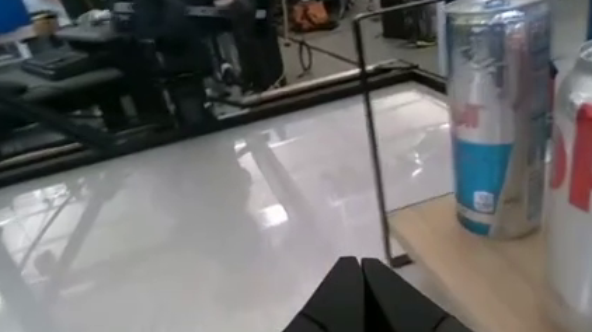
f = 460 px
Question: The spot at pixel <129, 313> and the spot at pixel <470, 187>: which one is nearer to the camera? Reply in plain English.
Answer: Of the two, the spot at pixel <129, 313> and the spot at pixel <470, 187>, the one nearest the camera is the spot at pixel <470, 187>.

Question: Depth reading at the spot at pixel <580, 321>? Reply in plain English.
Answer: From the lens, the spot at pixel <580, 321> is about 18.1cm away.

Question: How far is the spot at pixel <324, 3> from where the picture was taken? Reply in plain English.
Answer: Seen from the camera, the spot at pixel <324, 3> lies at a depth of 344.3cm.

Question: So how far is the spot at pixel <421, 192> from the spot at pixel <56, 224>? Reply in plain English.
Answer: The spot at pixel <421, 192> and the spot at pixel <56, 224> are 41.6cm apart.

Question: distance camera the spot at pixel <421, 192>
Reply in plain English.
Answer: The spot at pixel <421, 192> appears at a camera distance of 43.3cm.

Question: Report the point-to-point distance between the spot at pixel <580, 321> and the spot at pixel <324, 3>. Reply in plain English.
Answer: Taking depth into account, the spot at pixel <580, 321> and the spot at pixel <324, 3> are 350.0cm apart.

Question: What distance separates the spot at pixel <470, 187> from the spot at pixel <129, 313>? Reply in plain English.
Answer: The spot at pixel <129, 313> lies at a distance from the spot at pixel <470, 187> of about 26.8cm.

